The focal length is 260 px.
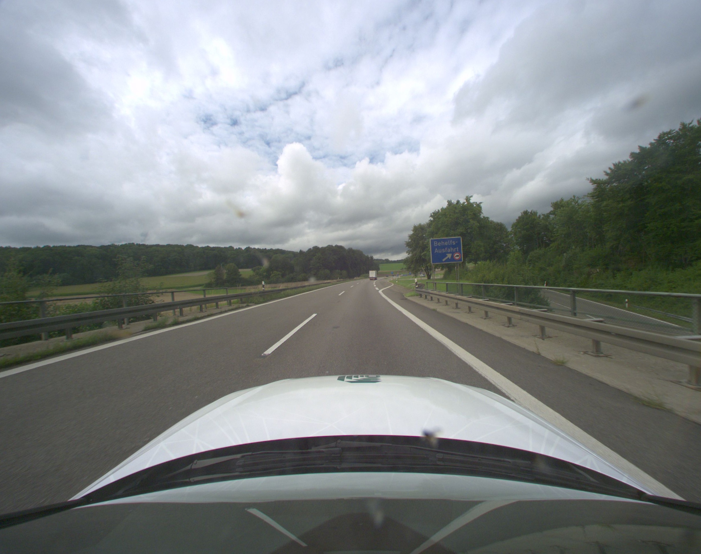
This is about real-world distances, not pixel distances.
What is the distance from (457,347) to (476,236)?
4071 cm

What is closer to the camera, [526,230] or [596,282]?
[596,282]

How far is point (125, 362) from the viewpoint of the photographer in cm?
469

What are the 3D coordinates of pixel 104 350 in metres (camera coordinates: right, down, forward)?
(-5.26, 1.56, 5.51)

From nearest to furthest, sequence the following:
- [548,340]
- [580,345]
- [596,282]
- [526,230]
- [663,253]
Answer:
[580,345] → [548,340] → [663,253] → [596,282] → [526,230]

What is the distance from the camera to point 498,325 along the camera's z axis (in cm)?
744

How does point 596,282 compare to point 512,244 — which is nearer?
point 596,282

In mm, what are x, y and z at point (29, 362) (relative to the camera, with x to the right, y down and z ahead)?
(-6017, 1575, 4837)

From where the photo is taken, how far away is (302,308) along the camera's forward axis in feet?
42.4

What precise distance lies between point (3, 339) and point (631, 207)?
4941cm

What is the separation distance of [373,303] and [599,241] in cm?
4762

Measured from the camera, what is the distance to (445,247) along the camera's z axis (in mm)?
20964

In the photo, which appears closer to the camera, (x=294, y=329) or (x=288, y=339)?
(x=288, y=339)

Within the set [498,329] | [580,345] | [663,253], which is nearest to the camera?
[580,345]

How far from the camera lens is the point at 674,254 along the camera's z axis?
93.6ft

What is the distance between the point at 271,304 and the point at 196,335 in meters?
8.16

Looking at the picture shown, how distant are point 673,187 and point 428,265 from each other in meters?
45.0

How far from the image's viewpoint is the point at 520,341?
5.77 meters

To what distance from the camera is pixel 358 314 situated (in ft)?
34.5

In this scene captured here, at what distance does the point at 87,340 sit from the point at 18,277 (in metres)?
7.91

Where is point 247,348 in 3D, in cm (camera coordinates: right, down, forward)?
(-233, 154, 565)

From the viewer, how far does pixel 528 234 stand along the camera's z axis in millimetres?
67524

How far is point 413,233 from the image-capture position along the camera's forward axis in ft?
243
